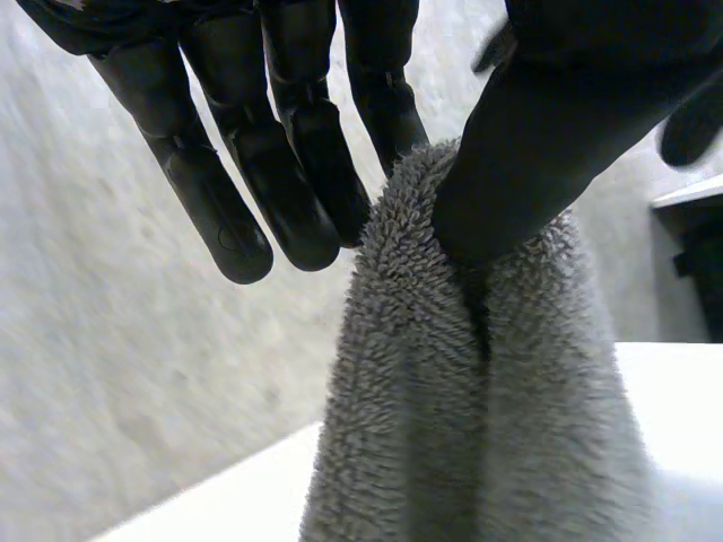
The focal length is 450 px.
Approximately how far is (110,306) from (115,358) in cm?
6.7

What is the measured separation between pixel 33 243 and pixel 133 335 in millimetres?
161

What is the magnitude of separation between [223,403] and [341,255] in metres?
0.306

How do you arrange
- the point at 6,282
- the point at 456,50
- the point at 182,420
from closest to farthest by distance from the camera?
1. the point at 6,282
2. the point at 182,420
3. the point at 456,50

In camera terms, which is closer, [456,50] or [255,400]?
[255,400]

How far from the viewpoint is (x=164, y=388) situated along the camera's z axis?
0.594 meters

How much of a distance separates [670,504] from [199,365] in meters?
0.547

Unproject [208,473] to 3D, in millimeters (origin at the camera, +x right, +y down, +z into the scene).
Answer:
(-214, 277, 613)

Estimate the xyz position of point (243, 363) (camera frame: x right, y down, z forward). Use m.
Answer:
(-0.177, 0.131, 0.657)

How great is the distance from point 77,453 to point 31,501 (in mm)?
62

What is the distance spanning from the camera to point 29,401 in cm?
51.2

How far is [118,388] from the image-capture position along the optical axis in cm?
56.3

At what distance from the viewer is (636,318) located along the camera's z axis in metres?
1.341

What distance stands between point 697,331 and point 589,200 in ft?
2.493

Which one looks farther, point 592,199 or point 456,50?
point 592,199

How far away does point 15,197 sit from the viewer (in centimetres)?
52.5

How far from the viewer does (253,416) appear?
2.157 feet

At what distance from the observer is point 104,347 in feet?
1.836

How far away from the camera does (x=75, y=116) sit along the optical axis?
56.9 centimetres

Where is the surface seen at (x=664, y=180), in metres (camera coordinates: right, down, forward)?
(1.071, -0.336, 1.558)

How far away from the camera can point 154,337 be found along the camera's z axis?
59.3 centimetres

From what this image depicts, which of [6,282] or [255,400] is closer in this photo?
[6,282]

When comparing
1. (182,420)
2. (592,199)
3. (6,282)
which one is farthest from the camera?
(592,199)
